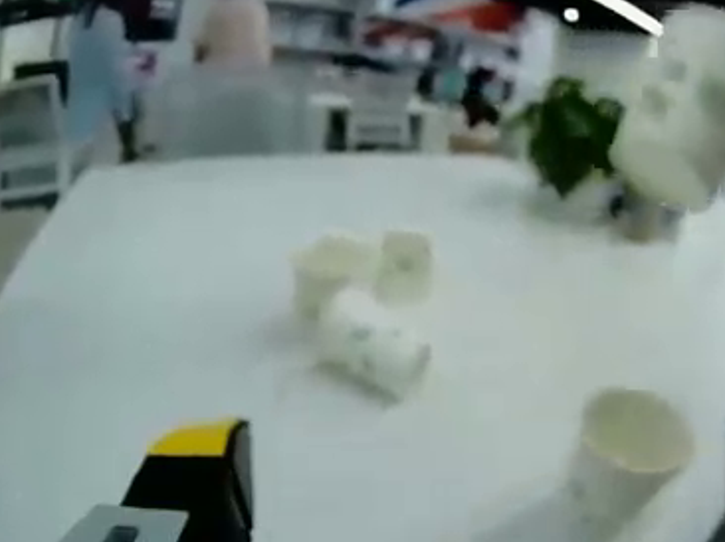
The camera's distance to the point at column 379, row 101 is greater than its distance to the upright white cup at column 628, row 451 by 2679 mm.
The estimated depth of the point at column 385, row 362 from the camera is 324 mm.
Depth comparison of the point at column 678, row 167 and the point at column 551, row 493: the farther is the point at column 551, row 493.
